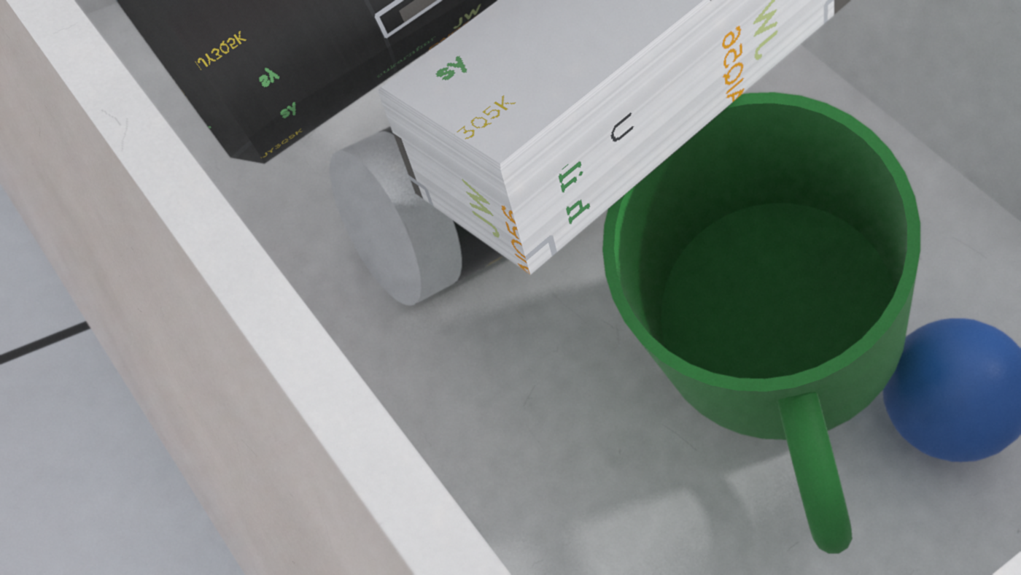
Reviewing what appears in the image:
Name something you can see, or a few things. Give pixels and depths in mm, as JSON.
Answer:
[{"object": "mug", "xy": [773, 278], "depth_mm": 367}]

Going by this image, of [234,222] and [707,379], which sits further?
[707,379]

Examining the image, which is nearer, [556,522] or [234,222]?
[234,222]

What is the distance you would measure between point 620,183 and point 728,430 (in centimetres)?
11.8

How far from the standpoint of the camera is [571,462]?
362mm

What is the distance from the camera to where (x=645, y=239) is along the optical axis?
337mm

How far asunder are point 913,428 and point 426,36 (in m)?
0.180

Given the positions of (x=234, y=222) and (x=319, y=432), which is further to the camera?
(x=234, y=222)

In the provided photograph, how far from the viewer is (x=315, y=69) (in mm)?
279

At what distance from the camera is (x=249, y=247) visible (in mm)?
193

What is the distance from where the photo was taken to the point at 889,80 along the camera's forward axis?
45.2 cm

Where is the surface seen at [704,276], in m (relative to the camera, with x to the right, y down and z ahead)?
(0.060, -0.004, 0.373)

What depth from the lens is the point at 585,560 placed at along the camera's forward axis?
13.52 inches

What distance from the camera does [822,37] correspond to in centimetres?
47.1

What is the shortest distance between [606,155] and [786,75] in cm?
22.1

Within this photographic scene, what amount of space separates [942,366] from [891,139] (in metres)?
0.137

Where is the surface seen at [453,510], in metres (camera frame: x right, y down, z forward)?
(-0.008, 0.031, 0.167)

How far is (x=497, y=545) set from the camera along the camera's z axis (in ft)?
1.131
